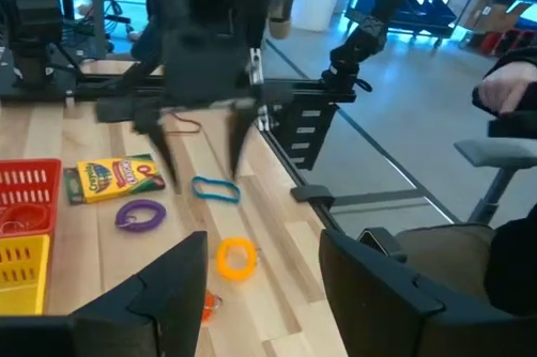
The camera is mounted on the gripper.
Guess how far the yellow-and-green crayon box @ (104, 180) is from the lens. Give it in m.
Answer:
It's roughly 0.433 meters from the lens.
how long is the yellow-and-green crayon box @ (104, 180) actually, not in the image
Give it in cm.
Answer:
Looks like 11.2 centimeters.
